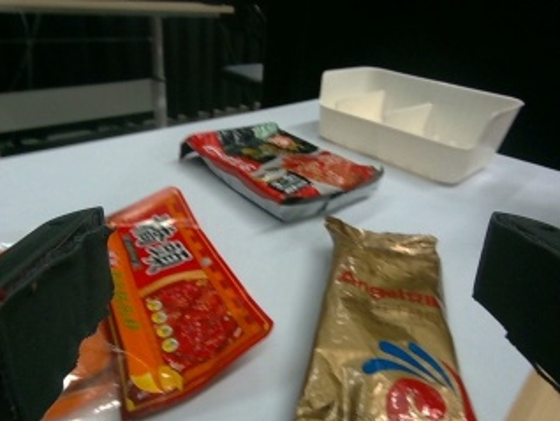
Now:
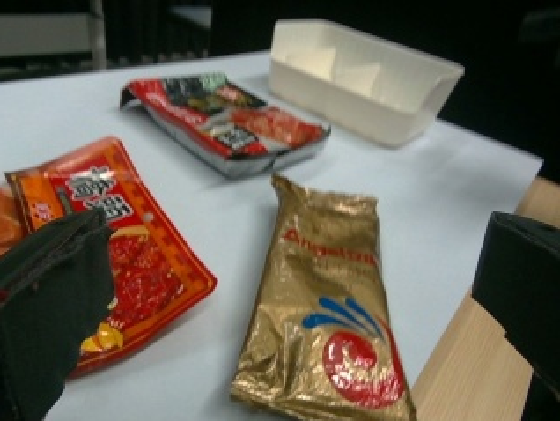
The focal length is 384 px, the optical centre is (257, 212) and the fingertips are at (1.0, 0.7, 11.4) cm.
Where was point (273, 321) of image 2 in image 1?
[332, 366]
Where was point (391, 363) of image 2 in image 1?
[464, 415]
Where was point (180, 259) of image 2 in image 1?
[237, 303]
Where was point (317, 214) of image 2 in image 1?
[373, 254]
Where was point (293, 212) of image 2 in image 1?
[348, 253]
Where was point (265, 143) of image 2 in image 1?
[317, 186]
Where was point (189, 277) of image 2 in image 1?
[245, 320]
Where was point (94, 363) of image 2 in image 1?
[155, 405]
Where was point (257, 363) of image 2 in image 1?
[317, 410]
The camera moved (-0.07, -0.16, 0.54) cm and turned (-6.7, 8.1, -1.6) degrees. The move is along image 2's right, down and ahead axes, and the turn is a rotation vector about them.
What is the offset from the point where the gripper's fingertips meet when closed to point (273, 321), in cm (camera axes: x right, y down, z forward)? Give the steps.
Match in image 1: (332, 366)
Lens distortion: small
Corrected for the turn = (332, 366) rotated by (6.7, -8.1, 1.6) degrees = (272, 315)
Parallax in y = 315 - 321 = -6 px, too small to triangulate
Estimated depth ≈ 20.2 cm
Right of the camera = (x - centre x) · depth / focal length = (273 - 257) · 20.2 / 384 = 0.8 cm
Down from the camera = (y - centre y) · depth / focal length = (321 - 212) · 20.2 / 384 = 5.7 cm
Offset = (right, down, depth) - fingertips = (0.8, 5.7, 20.2) - (1.0, 0.7, 11.4) = (-0.2, 5.0, 8.8) cm
Between the fingers? no
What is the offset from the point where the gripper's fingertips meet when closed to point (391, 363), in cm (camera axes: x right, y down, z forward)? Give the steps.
Match in image 1: (464, 415)
Lens distortion: small
Corrected for the turn = (464, 415) rotated by (6.7, -8.1, 1.6) degrees = (386, 355)
Parallax in y = 355 - 363 = -8 px, too small to triangulate
Estimated depth ≈ 19.8 cm
Right of the camera = (x - centre x) · depth / focal length = (391 - 257) · 19.8 / 384 = 6.9 cm
Down from the camera = (y - centre y) · depth / focal length = (363 - 212) · 19.8 / 384 = 7.8 cm
Offset = (right, down, depth) - fingertips = (6.9, 7.8, 19.8) - (1.0, 0.7, 11.4) = (5.9, 7.1, 8.4) cm
Between the fingers? no
